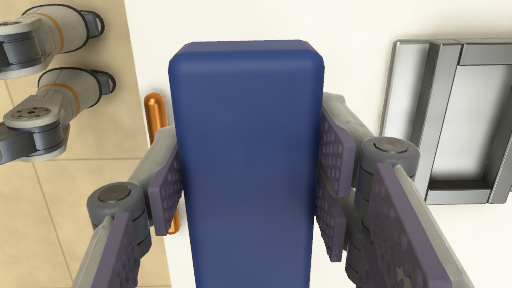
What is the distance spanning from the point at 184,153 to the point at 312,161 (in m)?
0.044

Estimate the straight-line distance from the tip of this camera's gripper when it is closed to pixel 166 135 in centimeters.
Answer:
3.4

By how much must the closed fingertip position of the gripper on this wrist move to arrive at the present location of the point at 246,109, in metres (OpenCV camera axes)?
(-0.001, -0.018, -0.022)

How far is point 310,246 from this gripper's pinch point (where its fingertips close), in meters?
0.041

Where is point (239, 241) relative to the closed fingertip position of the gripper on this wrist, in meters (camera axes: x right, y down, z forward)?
(-0.004, 0.030, 0.001)

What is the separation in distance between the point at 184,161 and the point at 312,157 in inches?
1.72

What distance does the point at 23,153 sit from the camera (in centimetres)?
63.9

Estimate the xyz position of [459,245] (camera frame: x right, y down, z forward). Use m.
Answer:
(0.226, 0.113, 0.378)

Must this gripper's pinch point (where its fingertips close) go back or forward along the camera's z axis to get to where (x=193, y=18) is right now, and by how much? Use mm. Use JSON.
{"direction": "forward", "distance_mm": 141}

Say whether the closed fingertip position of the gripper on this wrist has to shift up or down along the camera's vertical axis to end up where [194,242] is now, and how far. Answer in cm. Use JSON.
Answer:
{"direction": "down", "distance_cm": 3.1}

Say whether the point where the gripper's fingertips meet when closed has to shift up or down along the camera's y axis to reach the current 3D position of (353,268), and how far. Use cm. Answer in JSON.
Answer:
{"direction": "down", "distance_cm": 3.1}

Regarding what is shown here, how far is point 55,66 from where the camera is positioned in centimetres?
102.0

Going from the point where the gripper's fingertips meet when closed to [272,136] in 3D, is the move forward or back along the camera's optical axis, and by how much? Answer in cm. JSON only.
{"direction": "back", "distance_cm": 1.8}

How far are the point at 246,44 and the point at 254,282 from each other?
0.094 m

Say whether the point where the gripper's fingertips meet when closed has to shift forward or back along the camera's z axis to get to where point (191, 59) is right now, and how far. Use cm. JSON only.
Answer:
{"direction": "back", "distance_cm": 2.8}

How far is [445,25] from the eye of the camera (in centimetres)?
27.7

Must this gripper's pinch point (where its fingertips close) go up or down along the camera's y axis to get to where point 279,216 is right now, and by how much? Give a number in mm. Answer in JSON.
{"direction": "down", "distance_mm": 19}

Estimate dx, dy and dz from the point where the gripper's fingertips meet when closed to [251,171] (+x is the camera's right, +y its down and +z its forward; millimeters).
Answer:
(1, 2, -13)

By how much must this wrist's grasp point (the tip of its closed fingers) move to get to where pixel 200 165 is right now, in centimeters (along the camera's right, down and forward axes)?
(-1.7, 0.0, -1.4)

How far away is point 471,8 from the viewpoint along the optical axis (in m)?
0.272
